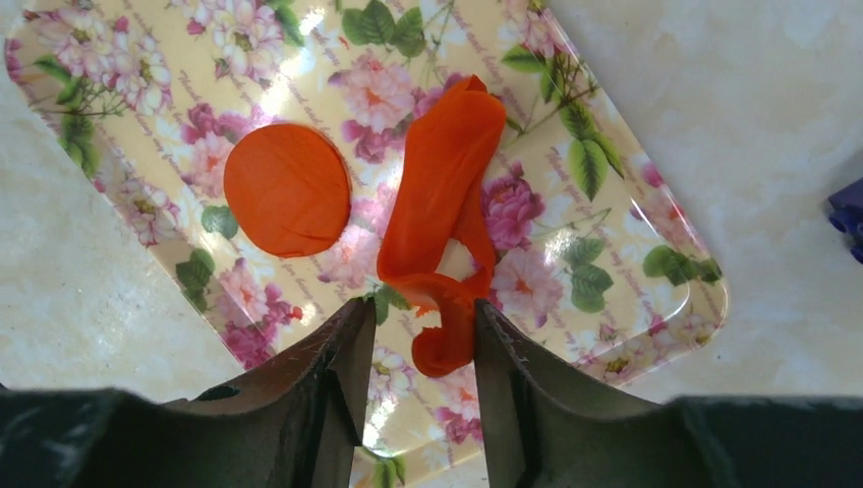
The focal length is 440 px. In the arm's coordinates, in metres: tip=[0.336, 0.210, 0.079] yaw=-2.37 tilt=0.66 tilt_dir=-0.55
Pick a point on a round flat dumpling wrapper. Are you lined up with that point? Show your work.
Round flat dumpling wrapper: at (287, 189)
Where the gripper would land, going straight down: (433, 285)
Gap right in the image ≈ -0.074 m
Gap up in the image ≈ 0.033 m
Image right, in the arm's axes = (cos(yaw), sin(yaw)) = (cos(-2.37), sin(-2.37)) = (-0.717, -0.697)
Image up, in the arm's axes = (-sin(yaw), cos(yaw)) = (0.697, -0.717)
Move = gap right × image right + gap up × image up = -0.074 × (-0.717, -0.697) + 0.033 × (0.697, -0.717) = (0.076, 0.028) m
New position = tip + move = (0.336, 0.210) + (0.076, 0.028) = (0.412, 0.238) m
Length of the move = √(0.076² + 0.028²) = 0.081 m
Lined up (within 0.02 m)? 0.081 ≥ 0.02, so no
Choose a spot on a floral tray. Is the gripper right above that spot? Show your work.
Floral tray: at (631, 255)
Where the gripper would land, going straight down: (433, 285)
Gap right in the image ≈ 0.081 m
Gap up in the image ≈ 0.007 m
Image right, in the arm's axes = (cos(yaw), sin(yaw)) = (cos(-2.37), sin(-2.37)) = (-0.717, -0.697)
Image up, in the arm's axes = (-sin(yaw), cos(yaw)) = (0.697, -0.717)
Move = gap right × image right + gap up × image up = 0.081 × (-0.717, -0.697) + 0.007 × (0.697, -0.717) = (-0.053, -0.061) m
New position = tip + move = (0.336, 0.210) + (-0.053, -0.061) = (0.283, 0.149) m
Length of the move = √((-0.053)² + (-0.061)²) = 0.081 m
Lined up (within 0.02 m)? 0.081 ≥ 0.02, so no
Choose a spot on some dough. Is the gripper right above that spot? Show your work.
Dough: at (443, 194)
Where the gripper would land, going straight down: (433, 285)
Gap right in the image ≈ 0.002 m
Gap up in the image ≈ 0.034 m
Image right, in the arm's axes = (cos(yaw), sin(yaw)) = (cos(-2.37), sin(-2.37)) = (-0.717, -0.697)
Image up, in the arm's axes = (-sin(yaw), cos(yaw)) = (0.697, -0.717)
Move = gap right × image right + gap up × image up = 0.002 × (-0.717, -0.697) + 0.034 × (0.697, -0.717) = (0.022, -0.026) m
New position = tip + move = (0.336, 0.210) + (0.022, -0.026) = (0.358, 0.184) m
Length of the move = √(0.022² + (-0.026)²) = 0.034 m
Lined up (within 0.02 m)? 0.034 ≥ 0.02, so no
